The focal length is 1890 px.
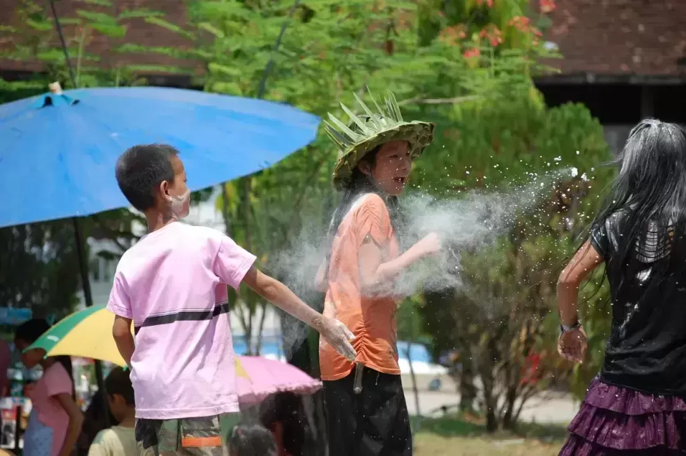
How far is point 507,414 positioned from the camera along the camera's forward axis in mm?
13700

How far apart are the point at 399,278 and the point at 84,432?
441cm

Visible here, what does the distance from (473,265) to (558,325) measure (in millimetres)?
1439

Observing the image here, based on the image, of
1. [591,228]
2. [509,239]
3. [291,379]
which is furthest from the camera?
[509,239]

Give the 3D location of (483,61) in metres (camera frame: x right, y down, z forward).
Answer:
(1.15, -1.35, 15.36)

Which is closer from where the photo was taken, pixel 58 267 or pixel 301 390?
pixel 301 390

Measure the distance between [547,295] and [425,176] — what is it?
1243 mm

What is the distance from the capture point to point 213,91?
44.1ft

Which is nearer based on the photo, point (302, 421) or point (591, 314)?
point (302, 421)

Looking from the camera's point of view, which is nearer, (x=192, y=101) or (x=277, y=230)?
(x=192, y=101)

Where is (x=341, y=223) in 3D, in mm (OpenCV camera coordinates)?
(-6, -16, 7122)

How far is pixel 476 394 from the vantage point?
13851mm

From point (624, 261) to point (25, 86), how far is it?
25.9ft

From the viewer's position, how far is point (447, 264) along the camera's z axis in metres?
8.22

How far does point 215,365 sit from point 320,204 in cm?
665

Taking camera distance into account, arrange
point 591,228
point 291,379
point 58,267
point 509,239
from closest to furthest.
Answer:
point 591,228 → point 291,379 → point 509,239 → point 58,267

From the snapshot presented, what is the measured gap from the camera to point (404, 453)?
697cm

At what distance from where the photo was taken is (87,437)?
1085 centimetres

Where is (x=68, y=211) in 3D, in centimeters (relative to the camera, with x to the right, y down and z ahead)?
(-122, -7, 838)

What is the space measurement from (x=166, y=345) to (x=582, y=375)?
8.31 m

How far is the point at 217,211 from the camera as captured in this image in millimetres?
14736

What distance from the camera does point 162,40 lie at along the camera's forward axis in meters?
18.9

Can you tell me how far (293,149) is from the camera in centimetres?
938
